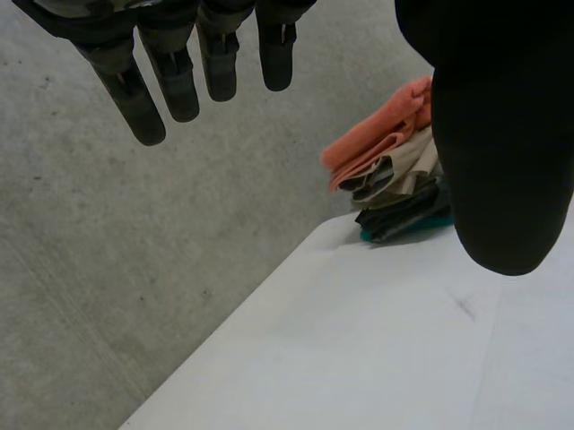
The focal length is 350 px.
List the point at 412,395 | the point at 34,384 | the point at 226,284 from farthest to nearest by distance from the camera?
1. the point at 226,284
2. the point at 34,384
3. the point at 412,395

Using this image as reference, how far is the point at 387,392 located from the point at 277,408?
5.61 inches

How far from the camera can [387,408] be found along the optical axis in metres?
0.352

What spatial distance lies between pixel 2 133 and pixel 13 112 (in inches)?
1.71

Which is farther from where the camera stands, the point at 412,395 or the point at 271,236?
the point at 271,236

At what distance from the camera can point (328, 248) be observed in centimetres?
82.5

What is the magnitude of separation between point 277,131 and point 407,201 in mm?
497

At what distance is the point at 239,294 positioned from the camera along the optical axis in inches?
31.84

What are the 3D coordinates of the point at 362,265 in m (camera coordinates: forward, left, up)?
(0.655, -0.139, -0.089)

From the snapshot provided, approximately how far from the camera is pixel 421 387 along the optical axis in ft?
1.160

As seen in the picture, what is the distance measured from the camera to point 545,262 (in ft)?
1.371

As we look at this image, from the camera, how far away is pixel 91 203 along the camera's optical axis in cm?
63.2

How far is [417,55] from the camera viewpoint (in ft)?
6.067

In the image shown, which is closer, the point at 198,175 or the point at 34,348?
the point at 34,348

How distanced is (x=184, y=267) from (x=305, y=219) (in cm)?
39.8

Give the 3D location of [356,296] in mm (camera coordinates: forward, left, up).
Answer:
(570, -111, -128)

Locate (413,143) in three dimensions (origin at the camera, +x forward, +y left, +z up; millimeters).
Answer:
(567, -204, 120)

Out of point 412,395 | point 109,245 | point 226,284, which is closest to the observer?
point 412,395

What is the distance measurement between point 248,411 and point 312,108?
920 mm

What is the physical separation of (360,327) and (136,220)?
46.3 cm

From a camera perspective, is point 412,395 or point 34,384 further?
point 34,384

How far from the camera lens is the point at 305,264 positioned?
0.811m

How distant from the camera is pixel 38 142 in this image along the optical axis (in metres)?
0.592
